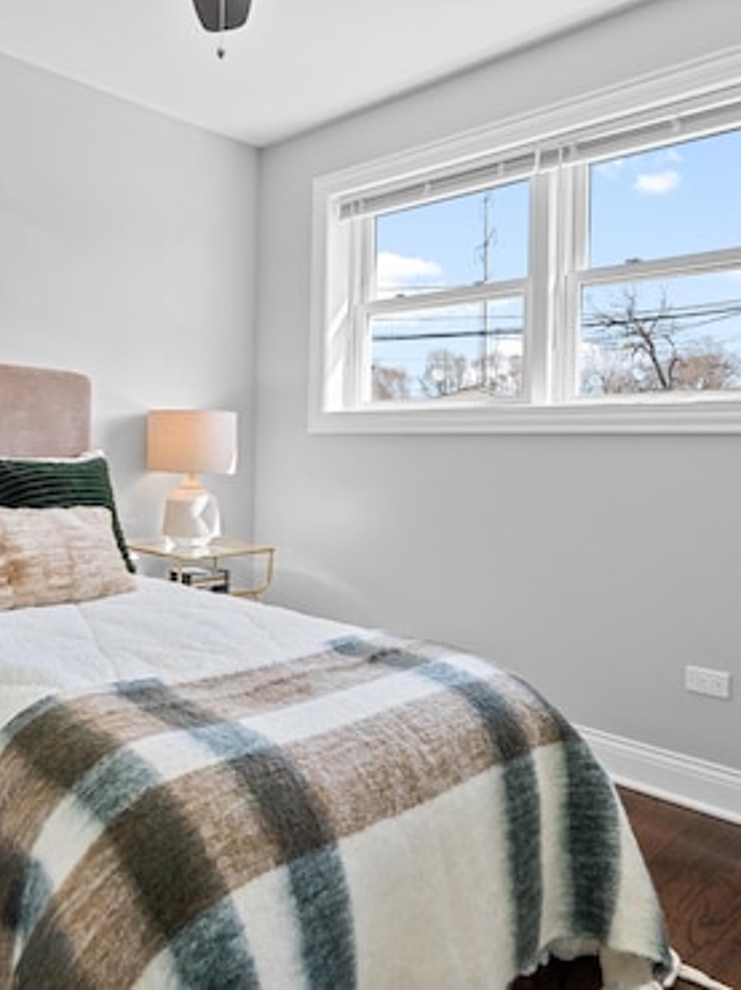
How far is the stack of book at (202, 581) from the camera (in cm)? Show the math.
Endpoints: (167, 576), (229, 581)
Real size ≈ 27.3 cm
Apparent size = √((229 - 167)² + (581 - 576)²) = 62 px
Focal length ≈ 830 px
Depth = focal length · real size / apparent size = 830 · 27.3 / 62 = 365.5 cm
